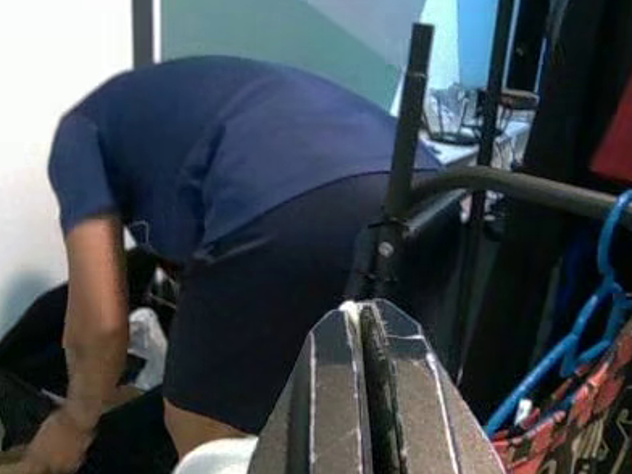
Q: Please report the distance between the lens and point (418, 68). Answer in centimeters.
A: 41.8 centimeters
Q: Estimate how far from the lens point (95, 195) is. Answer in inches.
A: 32.1 inches
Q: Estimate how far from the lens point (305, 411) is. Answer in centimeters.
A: 7.8 centimeters
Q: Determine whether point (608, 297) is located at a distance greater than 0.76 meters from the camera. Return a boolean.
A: false
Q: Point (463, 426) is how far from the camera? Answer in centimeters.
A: 7.9 centimeters
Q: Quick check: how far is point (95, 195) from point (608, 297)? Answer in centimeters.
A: 61.2 centimeters
